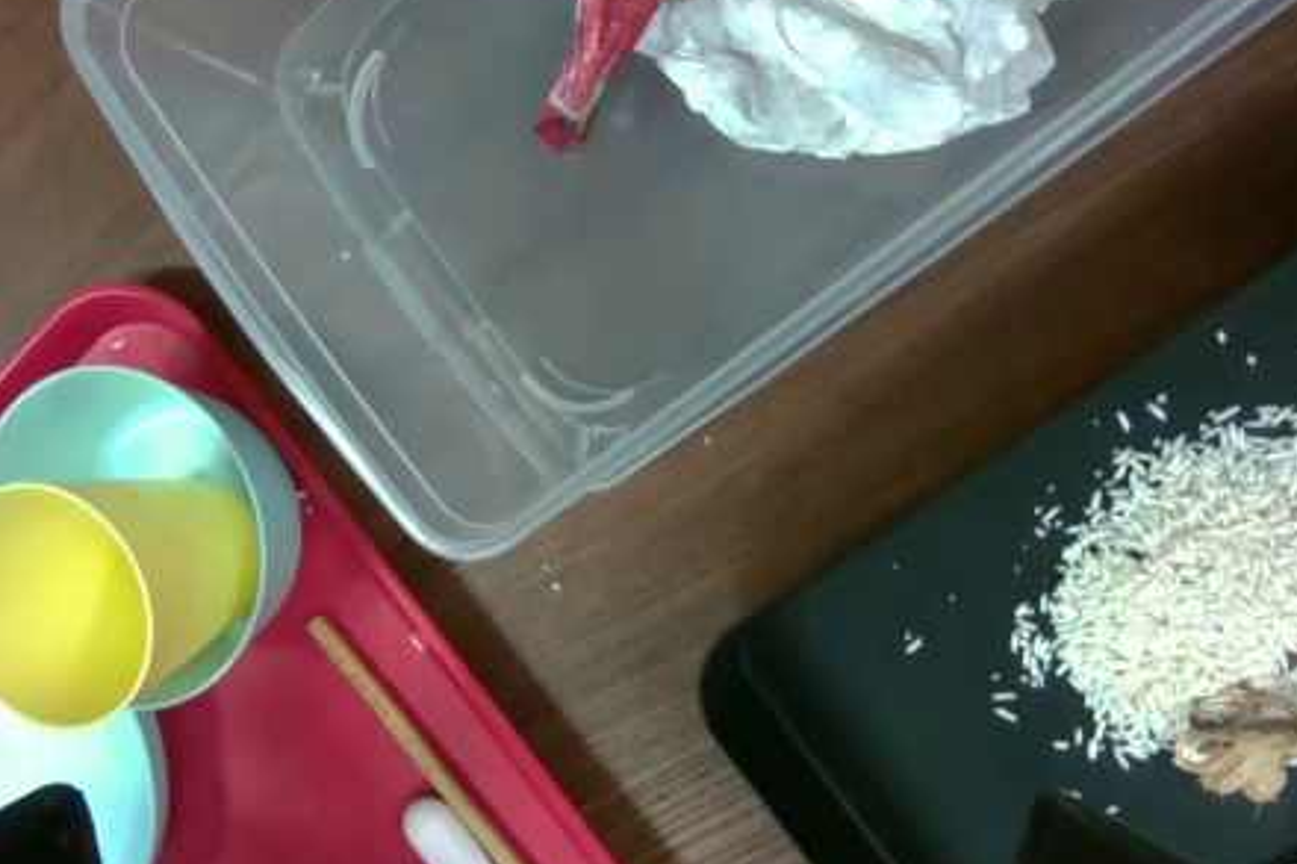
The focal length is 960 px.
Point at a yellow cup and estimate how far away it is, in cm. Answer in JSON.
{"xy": [101, 570], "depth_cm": 30.9}
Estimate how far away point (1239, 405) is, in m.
0.273
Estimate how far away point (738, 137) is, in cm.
28.7
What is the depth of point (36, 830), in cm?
8.5
